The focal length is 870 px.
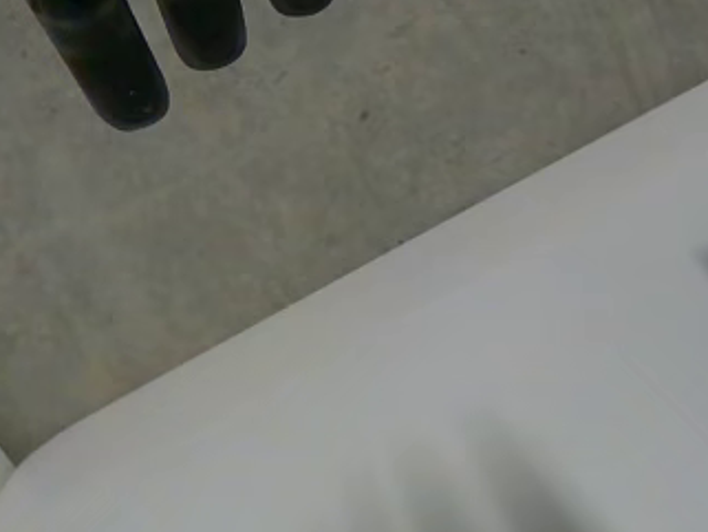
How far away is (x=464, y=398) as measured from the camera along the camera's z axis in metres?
0.37

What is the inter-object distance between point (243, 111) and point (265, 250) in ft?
0.34

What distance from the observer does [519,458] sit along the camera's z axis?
0.30 m

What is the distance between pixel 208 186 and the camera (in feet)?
2.17

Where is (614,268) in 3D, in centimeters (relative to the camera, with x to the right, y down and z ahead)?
(12.8, 0.1, 41.5)

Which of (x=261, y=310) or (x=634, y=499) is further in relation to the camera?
(x=261, y=310)

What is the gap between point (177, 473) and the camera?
1.560ft

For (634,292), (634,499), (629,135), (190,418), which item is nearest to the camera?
(634,499)

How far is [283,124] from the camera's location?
2.151 ft

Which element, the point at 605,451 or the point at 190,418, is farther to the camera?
the point at 190,418

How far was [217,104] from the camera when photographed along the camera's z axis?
0.65 meters

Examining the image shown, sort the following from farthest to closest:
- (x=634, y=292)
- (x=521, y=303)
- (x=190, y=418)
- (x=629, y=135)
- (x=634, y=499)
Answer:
(x=629, y=135), (x=190, y=418), (x=521, y=303), (x=634, y=292), (x=634, y=499)

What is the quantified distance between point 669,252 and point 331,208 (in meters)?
0.32

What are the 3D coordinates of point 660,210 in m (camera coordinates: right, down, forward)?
(0.166, -0.030, 0.455)

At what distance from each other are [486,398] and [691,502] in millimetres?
133

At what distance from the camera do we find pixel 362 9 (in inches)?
25.33

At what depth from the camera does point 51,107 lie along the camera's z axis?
2.099 ft

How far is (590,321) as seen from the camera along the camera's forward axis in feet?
1.24

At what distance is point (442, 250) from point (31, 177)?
0.968 feet

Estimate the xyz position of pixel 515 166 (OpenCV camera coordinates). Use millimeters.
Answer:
(127, -78, 676)

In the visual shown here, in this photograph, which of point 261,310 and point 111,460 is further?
point 261,310

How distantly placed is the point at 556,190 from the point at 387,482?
316 millimetres

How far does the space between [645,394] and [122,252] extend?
460mm
